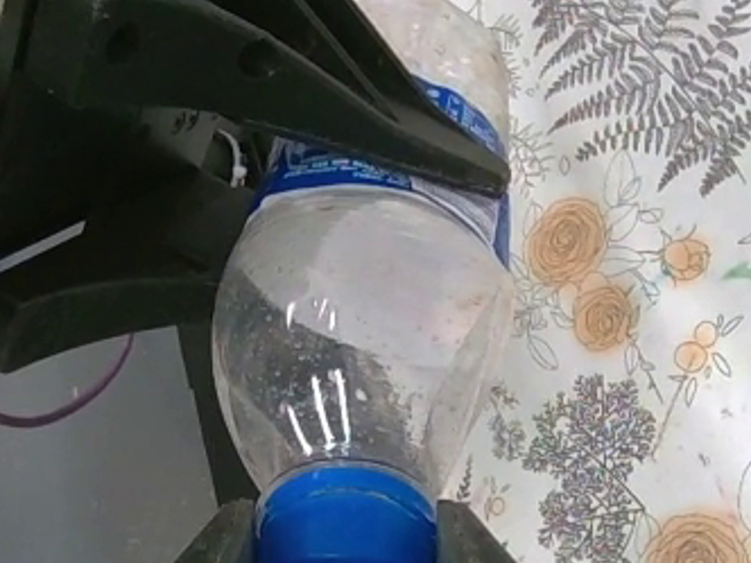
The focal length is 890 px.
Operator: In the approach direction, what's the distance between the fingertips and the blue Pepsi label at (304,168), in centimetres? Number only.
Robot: 9.1
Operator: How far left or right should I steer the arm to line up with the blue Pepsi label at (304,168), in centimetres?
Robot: left 1.1
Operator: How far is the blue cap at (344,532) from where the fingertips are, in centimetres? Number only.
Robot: 1.4
